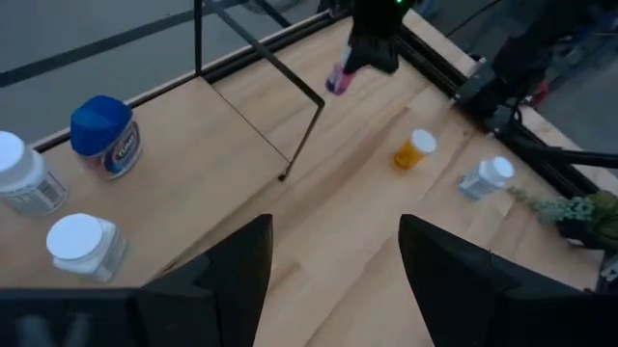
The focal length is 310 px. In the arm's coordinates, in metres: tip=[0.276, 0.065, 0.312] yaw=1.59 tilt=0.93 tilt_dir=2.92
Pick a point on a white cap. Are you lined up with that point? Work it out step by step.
White cap: at (75, 232)
Where the gripper would land if lowered straight down: (239, 324)
Error right in the image ~ -0.156 m
Error up in the image ~ 0.053 m
Image right, in the arm's axes = (cos(yaw), sin(yaw)) = (cos(1.59), sin(1.59)) = (-0.019, 1.000)
Image up, in the arm's axes = (-sin(yaw), cos(yaw)) = (-1.000, -0.019)
Move = error right * image right + error up * image up = -0.156 * (-0.019, 1.000) + 0.053 * (-1.000, -0.019) = (-0.050, -0.157) m
Target = tip + move = (0.276, 0.065) + (-0.050, -0.157) = (0.226, -0.092) m
Distance to move = sqrt((-0.050)**2 + (-0.157)**2) = 0.165 m
Lined up (within 0.02 m)? 0.165 >= 0.02, so no
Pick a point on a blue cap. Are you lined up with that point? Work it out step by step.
Blue cap: at (101, 119)
Where the gripper would land if lowered straight down: (239, 324)
Error right in the image ~ -0.168 m
Error up in the image ~ 0.164 m
Image right, in the arm's axes = (cos(yaw), sin(yaw)) = (cos(1.59), sin(1.59)) = (-0.019, 1.000)
Image up, in the arm's axes = (-sin(yaw), cos(yaw)) = (-1.000, -0.019)
Move = error right * image right + error up * image up = -0.168 * (-0.019, 1.000) + 0.164 * (-1.000, -0.019) = (-0.161, -0.171) m
Target = tip + move = (0.276, 0.065) + (-0.161, -0.171) = (0.115, -0.106) m
Distance to move = sqrt((-0.161)**2 + (-0.171)**2) = 0.235 m
Lined up (within 0.02 m)? 0.235 >= 0.02, so no
